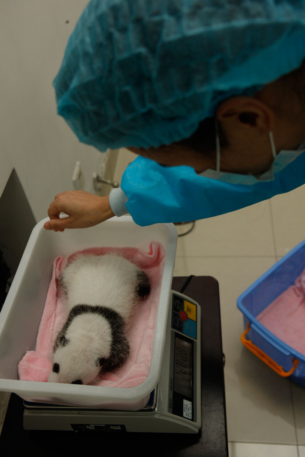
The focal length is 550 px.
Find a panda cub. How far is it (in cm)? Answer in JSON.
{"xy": [96, 317], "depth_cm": 101.8}
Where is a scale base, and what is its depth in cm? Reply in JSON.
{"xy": [105, 421], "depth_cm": 93.8}
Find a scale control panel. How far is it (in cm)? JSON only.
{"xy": [184, 358], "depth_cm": 103.7}
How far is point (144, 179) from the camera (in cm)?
96.7
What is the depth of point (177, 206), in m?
0.944
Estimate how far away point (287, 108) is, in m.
0.720
